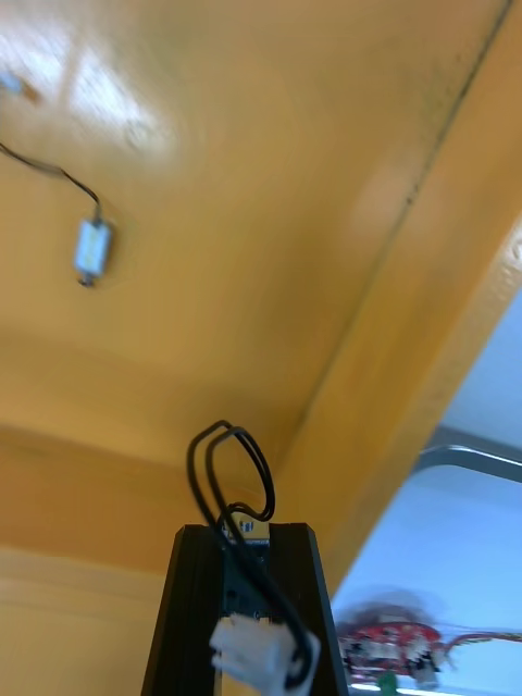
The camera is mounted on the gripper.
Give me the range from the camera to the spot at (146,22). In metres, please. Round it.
0.16 metres.
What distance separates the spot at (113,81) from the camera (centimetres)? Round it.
17 centimetres.
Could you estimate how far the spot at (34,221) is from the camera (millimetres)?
180 millimetres.
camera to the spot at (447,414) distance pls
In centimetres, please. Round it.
25 centimetres.
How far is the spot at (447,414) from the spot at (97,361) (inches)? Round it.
8 inches.
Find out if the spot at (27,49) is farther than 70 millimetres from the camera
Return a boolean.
True
